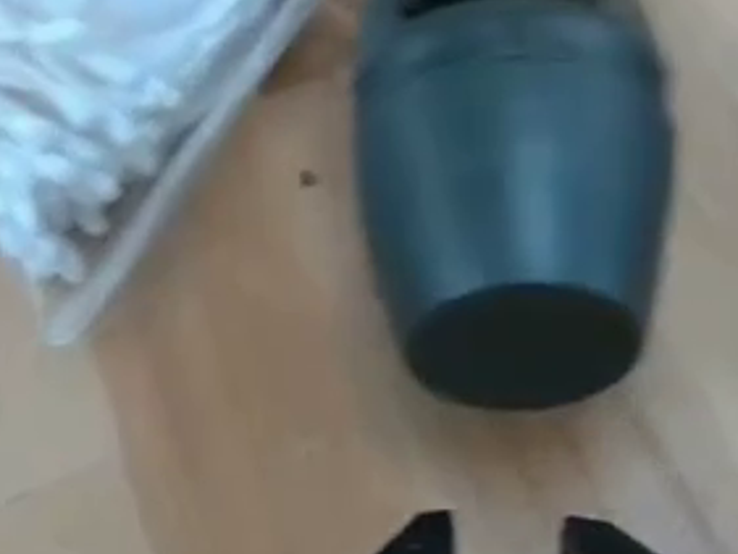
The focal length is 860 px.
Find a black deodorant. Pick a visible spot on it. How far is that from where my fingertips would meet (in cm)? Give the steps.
Where the fingertips would meet: pixel (508, 543), depth ≈ 10.9 cm
Black deodorant: pixel (516, 135), depth ≈ 10.3 cm
Ahead = object depth - fingertip depth = 10.3 - 10.9 = -0.6 cm
Right of the fingertips ≈ 0.0 cm
Down from the fingertips ≈ -5.0 cm
Straight-line distance = √(ahead² + right² + down²) = √((-0.6)² + 0.0² + (-5.0)²) = 5.0 cm
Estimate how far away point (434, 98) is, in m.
0.108
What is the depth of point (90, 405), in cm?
14.0
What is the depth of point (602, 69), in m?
0.107
